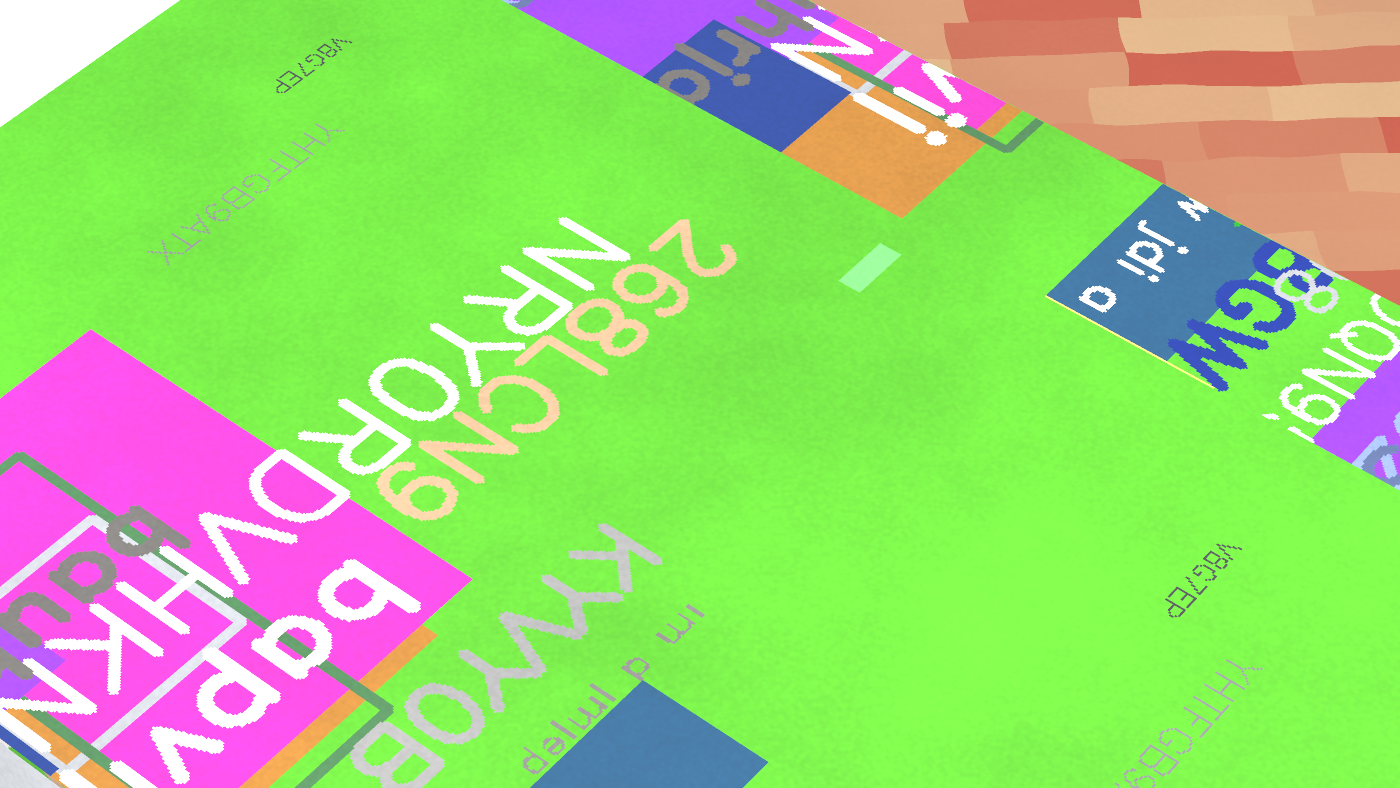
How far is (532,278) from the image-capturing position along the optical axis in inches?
17.69

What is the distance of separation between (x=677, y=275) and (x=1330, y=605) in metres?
0.101

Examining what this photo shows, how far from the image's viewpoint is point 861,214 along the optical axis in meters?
0.457

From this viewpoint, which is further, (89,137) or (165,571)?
(89,137)

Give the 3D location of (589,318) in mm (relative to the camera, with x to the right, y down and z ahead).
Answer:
(-15, -10, 444)

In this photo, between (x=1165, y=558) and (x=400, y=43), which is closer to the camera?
(x=1165, y=558)

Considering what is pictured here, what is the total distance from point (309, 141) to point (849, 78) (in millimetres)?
79

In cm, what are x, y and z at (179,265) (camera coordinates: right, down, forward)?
(-7.2, -1.8, 45.2)

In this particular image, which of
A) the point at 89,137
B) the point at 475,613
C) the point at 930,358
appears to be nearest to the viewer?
the point at 475,613

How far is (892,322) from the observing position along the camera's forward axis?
0.443m

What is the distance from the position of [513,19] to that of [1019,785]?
0.509 ft

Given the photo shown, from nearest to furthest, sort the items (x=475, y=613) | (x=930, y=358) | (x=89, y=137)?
(x=475, y=613), (x=930, y=358), (x=89, y=137)

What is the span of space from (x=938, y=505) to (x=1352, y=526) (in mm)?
53

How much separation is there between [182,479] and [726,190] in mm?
89

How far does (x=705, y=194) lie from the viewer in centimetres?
46.0

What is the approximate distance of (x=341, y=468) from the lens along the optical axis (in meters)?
0.426

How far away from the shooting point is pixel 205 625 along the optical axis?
1.340 feet

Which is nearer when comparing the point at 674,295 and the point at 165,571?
the point at 165,571

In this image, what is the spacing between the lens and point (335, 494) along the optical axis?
423mm

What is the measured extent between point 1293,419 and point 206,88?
164 mm

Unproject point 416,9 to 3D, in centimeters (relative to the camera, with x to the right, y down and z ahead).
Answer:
(-4.2, -5.7, 48.8)

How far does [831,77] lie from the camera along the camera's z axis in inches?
18.77

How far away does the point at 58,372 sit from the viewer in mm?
438
